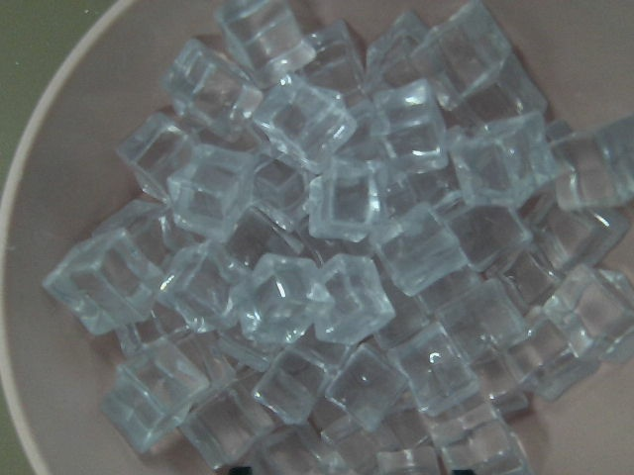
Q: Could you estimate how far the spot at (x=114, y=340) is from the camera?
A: About 14.6 centimetres.
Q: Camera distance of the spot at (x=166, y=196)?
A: About 14.8 centimetres.
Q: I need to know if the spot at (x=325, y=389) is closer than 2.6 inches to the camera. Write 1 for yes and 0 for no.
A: 0
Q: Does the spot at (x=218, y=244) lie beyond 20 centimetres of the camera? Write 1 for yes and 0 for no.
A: 0
